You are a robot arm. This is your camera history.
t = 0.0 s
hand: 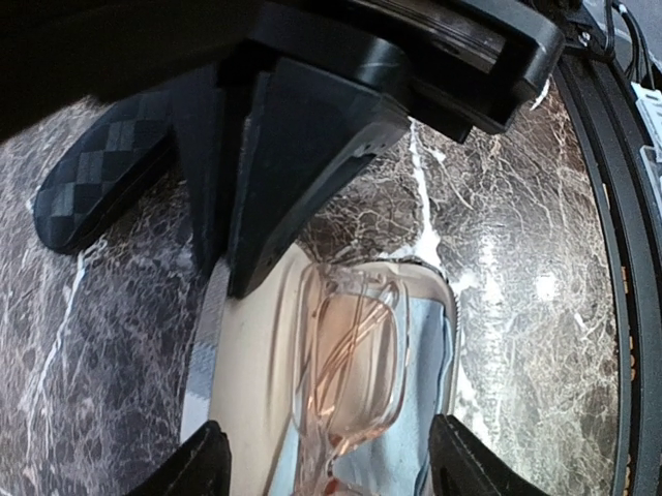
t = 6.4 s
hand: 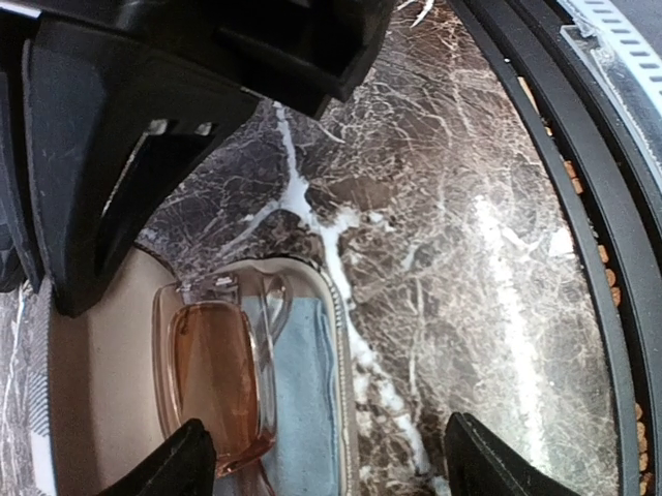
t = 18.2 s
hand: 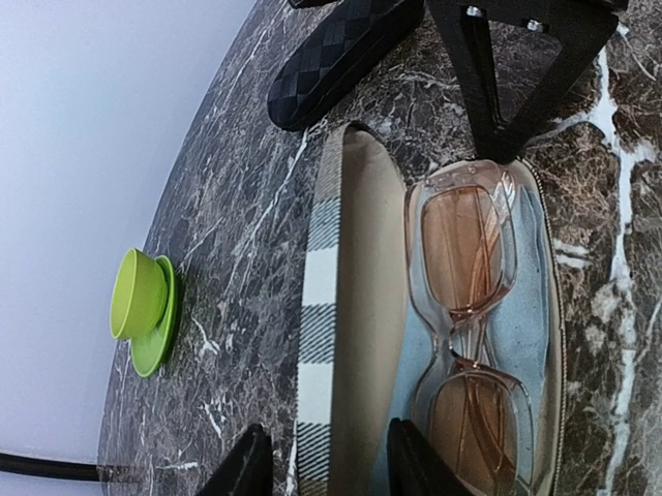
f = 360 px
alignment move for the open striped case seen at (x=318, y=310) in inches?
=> 0.1 inches to the left, then 1.4 inches up
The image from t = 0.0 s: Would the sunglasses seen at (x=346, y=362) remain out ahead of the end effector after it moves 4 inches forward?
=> no
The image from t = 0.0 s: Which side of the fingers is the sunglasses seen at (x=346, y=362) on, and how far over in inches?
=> 0.3 inches to the right
